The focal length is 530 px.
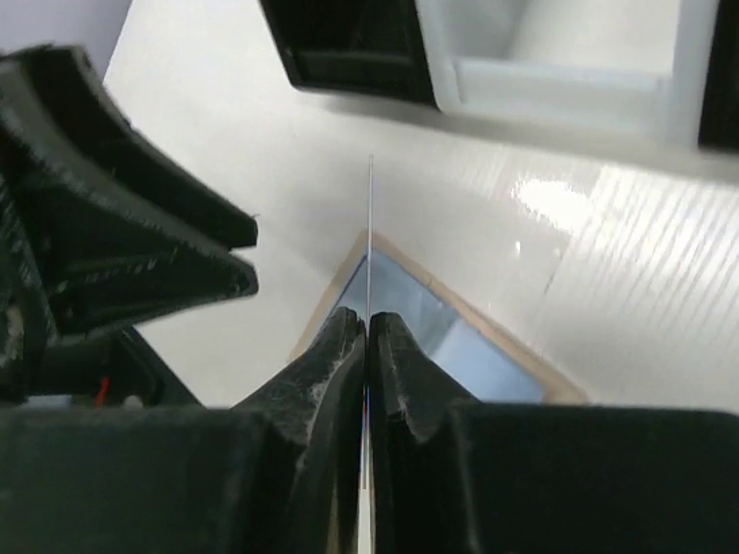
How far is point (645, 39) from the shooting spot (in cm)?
23.1

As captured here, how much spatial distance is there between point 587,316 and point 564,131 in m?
0.089

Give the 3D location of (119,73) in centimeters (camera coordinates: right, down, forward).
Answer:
(-27.7, -22.6, 57.9)

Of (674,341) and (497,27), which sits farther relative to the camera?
(497,27)

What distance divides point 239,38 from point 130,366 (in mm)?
294

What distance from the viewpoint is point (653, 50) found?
228 millimetres

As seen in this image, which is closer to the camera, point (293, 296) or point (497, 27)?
point (497, 27)

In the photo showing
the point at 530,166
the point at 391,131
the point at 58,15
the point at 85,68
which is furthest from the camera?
the point at 58,15

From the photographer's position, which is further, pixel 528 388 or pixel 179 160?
pixel 179 160

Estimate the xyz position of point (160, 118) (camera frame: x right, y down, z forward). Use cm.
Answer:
(-20.1, -15.3, 50.5)

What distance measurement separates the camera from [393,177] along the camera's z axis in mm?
314

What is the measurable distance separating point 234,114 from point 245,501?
17.09 inches

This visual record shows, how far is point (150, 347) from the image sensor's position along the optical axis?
454 millimetres

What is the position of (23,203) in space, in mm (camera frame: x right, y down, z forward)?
(-125, -27, 191)

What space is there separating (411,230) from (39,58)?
0.627ft

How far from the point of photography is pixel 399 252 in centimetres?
30.4

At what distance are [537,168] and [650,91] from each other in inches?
3.00

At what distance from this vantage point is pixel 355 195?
13.02 inches

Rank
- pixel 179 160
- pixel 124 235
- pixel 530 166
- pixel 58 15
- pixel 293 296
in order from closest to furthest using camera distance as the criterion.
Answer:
pixel 124 235 → pixel 530 166 → pixel 293 296 → pixel 179 160 → pixel 58 15

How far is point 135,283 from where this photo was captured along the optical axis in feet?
0.716

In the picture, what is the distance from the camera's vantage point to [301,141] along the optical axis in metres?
0.370

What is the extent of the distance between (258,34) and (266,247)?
0.183 meters

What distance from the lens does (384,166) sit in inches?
12.58
